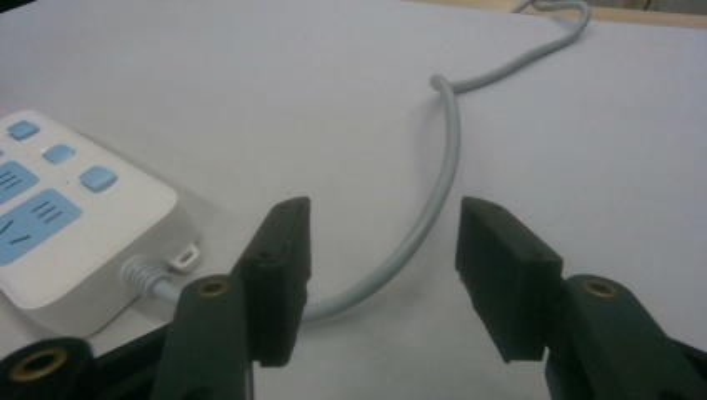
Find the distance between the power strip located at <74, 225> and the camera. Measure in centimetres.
The camera is 15.8 cm from the power strip located at <74, 225>.
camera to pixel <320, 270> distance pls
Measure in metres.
Roughly 0.169 m from the viewpoint.
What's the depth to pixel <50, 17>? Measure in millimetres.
Close to 422 mm.
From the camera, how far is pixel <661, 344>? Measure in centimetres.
That's 5.4 cm.
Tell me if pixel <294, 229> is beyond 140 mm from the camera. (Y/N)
N
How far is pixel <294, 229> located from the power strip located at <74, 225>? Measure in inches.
Somewhere around 5.2 in.
